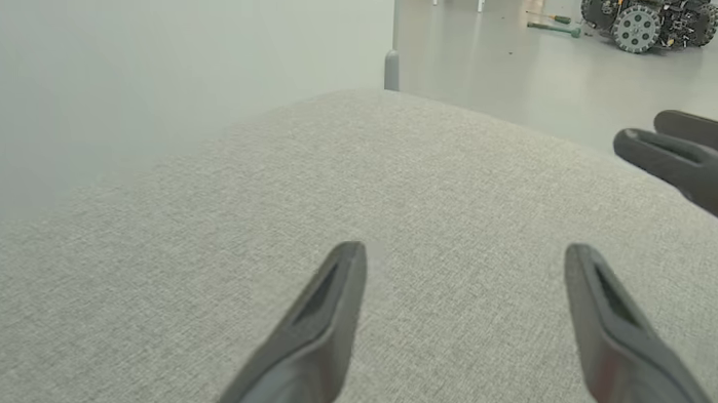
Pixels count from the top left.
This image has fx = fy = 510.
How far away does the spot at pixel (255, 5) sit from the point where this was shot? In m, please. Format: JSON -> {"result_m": 0.775}
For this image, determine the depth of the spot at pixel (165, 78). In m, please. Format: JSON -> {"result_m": 0.709}
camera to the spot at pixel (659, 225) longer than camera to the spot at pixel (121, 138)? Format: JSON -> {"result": false}
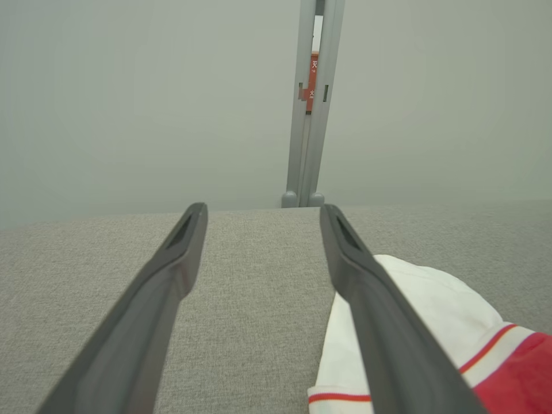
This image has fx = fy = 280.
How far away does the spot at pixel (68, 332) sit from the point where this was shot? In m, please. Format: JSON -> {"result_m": 0.205}
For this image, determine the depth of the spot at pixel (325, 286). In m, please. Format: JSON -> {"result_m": 0.263}
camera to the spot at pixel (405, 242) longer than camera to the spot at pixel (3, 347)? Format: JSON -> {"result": true}
